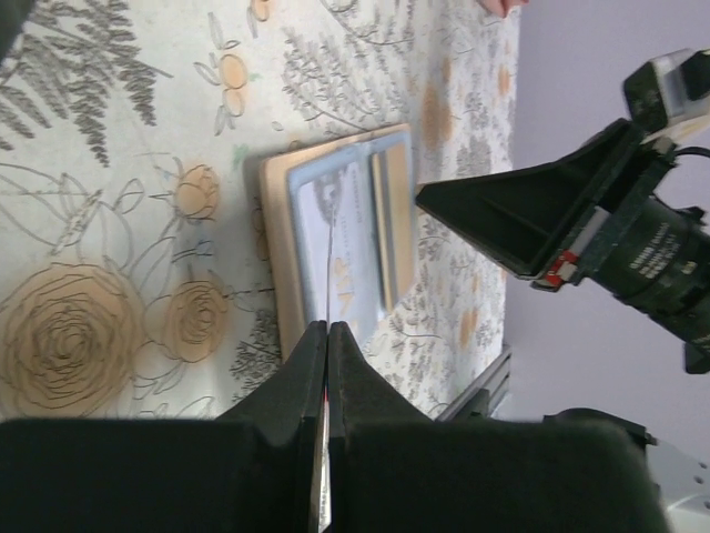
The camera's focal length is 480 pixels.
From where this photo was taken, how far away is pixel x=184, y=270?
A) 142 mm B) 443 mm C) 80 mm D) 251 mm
A) 142 mm
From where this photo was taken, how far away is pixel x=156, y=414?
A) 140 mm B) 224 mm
A) 140 mm
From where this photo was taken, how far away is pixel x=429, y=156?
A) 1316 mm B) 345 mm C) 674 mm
B) 345 mm
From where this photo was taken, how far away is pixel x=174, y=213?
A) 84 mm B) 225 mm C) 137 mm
C) 137 mm
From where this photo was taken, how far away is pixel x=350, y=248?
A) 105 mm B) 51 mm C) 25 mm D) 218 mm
D) 218 mm
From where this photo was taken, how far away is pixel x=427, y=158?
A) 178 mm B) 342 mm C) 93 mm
B) 342 mm
